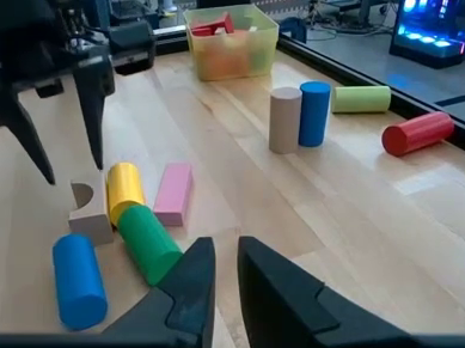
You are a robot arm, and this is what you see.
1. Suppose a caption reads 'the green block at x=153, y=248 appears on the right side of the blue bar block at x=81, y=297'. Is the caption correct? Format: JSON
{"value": "yes"}
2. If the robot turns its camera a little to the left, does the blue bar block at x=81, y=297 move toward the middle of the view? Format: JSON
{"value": "yes"}
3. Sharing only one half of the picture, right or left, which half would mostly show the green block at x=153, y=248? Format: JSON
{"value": "left"}
